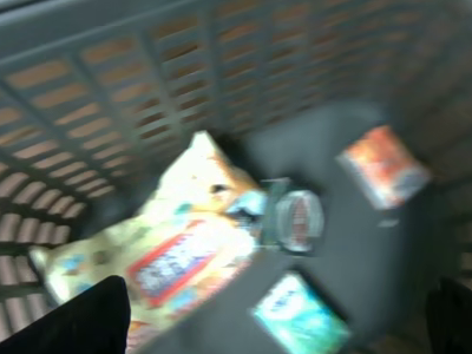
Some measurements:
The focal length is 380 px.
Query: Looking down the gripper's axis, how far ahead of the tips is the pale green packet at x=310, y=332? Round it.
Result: about 17 cm
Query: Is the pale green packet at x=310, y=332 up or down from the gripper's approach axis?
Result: down
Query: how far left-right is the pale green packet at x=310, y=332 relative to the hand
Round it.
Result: right: 3 cm
